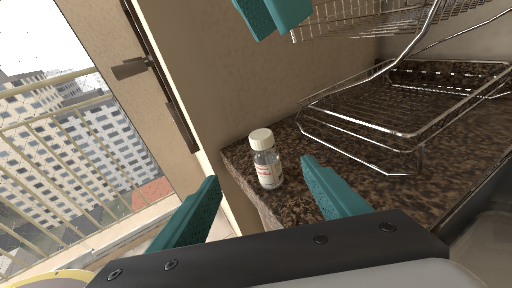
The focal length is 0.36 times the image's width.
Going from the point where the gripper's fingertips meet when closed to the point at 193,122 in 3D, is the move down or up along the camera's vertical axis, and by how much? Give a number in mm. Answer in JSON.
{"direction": "up", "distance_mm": 80}

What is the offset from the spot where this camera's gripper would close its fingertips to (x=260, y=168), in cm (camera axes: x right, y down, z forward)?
(0.3, 0.9, 13.2)

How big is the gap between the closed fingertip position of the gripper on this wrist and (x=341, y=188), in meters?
0.087

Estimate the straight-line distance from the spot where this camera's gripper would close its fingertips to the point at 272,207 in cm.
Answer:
14.5

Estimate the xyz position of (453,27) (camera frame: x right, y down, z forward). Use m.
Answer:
(0.485, -0.286, 0.477)

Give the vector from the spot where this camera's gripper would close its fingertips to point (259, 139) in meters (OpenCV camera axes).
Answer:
(0.001, -0.038, 0.105)

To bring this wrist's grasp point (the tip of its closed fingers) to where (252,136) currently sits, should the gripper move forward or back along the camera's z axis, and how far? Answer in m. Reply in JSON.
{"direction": "forward", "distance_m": 0.118}

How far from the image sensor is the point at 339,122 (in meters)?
0.430

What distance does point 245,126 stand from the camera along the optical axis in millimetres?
508

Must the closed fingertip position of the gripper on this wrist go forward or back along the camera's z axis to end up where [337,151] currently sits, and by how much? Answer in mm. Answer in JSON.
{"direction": "forward", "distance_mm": 203}

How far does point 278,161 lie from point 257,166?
3.5 cm

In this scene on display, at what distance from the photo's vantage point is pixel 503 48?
42.6 cm

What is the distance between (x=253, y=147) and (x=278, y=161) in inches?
1.98

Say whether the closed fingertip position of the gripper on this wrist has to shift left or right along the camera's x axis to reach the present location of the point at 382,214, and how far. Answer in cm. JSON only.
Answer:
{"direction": "right", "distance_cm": 3.9}

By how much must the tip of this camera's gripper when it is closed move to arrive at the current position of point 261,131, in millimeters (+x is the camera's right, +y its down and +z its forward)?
(4, -51, 125)

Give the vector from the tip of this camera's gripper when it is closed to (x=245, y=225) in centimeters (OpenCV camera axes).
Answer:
(-4.0, 24.4, 47.3)

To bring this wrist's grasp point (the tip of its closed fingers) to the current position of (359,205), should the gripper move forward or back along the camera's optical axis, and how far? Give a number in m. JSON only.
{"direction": "back", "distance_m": 0.093}

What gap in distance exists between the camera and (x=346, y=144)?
0.398 m

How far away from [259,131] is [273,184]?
94 millimetres

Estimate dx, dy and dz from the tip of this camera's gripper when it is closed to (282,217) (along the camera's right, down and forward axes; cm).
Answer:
(3.5, 7.8, 10.6)
